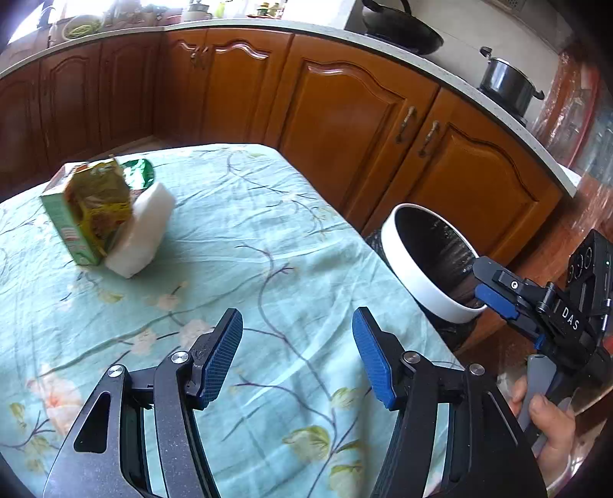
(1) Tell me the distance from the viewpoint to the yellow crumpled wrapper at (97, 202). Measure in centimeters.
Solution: 12.4
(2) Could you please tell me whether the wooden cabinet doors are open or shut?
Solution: The wooden cabinet doors are shut.
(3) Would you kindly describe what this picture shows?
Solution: It shows a kitchen with a curved counter and wooden cabinets, a table with a flowered cloth holding a few small items, a bin beside it, and gripper devices in the foreground.
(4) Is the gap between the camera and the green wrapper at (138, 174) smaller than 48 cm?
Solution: Yes.
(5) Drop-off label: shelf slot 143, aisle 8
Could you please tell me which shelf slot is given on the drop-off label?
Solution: The shelf slot given is 143.
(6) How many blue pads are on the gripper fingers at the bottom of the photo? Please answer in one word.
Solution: Two
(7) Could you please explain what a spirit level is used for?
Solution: A spirit level is used to check whether a surface is perfectly horizontal or vertical.
